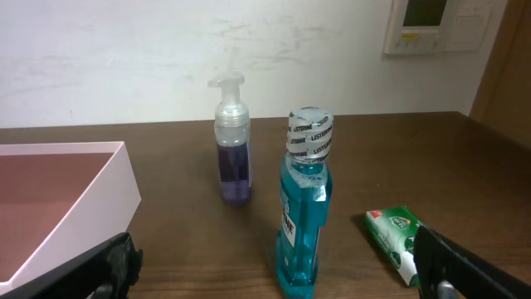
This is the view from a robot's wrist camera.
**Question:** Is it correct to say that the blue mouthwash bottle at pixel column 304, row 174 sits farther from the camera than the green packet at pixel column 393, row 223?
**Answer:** No.

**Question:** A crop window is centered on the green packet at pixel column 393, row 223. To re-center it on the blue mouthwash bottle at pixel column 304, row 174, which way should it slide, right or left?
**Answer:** Left.

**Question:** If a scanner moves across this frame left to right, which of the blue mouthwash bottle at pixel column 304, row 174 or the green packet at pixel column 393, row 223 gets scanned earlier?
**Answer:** The blue mouthwash bottle.

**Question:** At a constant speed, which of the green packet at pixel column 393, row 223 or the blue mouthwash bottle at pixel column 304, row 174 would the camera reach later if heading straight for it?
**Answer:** The green packet.

